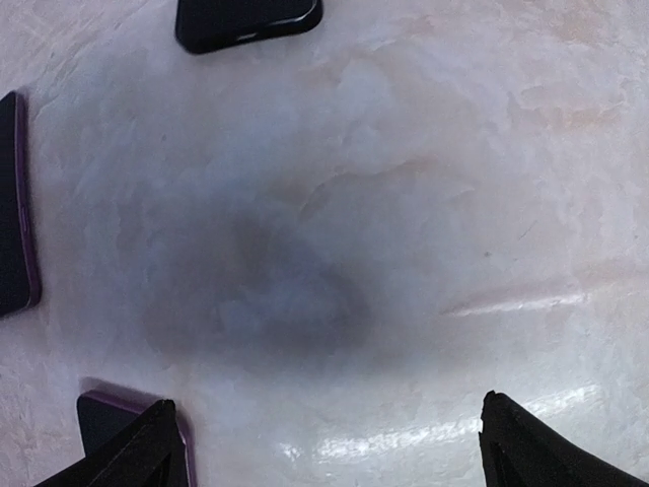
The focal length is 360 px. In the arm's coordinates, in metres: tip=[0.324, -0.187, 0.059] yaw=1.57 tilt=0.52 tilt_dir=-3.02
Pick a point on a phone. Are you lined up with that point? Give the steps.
Phone: at (210, 25)
Where the gripper would land: (338, 371)
Gap right in the image: about -0.056 m
Gap up in the image: about 0.162 m
Image right, in the arm's axes = (cos(yaw), sin(yaw)) = (cos(1.57), sin(1.57)) = (0.001, 1.000)
Image up, in the arm's axes = (-sin(yaw), cos(yaw)) = (-1.000, 0.001)
Move = gap right * image right + gap up * image up = -0.056 * (0.001, 1.000) + 0.162 * (-1.000, 0.001) = (-0.162, -0.056) m
Goal = tip + move = (0.324, -0.187) + (-0.162, -0.056) = (0.162, -0.243) m
Length of the move = sqrt((-0.162)^2 + (-0.056)^2) = 0.171 m
Lined up (within 0.02 m)? 0.171 >= 0.02, so no
